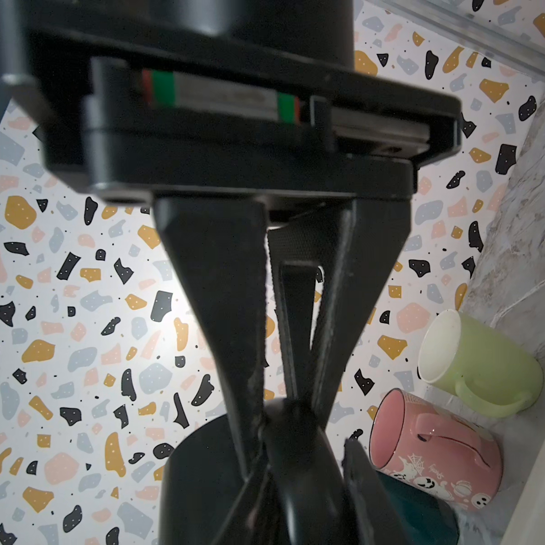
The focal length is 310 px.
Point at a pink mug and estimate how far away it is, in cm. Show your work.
Location: (431, 449)
Edges: (420, 488), (453, 414)
Apparent span = sqrt((453 - 420)^2 + (488 - 414)^2) = 81 px
Physical span ≈ 7.9 cm
Depth = focal length * physical span / apparent span = 310 * 7.9 / 81 = 30.2 cm
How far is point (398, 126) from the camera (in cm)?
7.9
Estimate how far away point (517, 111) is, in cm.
58.8
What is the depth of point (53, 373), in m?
0.580
